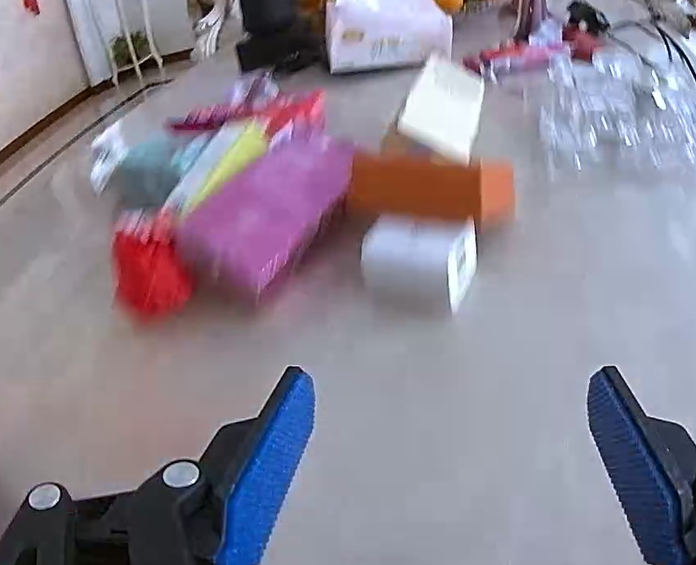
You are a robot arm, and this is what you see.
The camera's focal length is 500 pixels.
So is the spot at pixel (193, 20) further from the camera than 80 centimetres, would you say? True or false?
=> True.
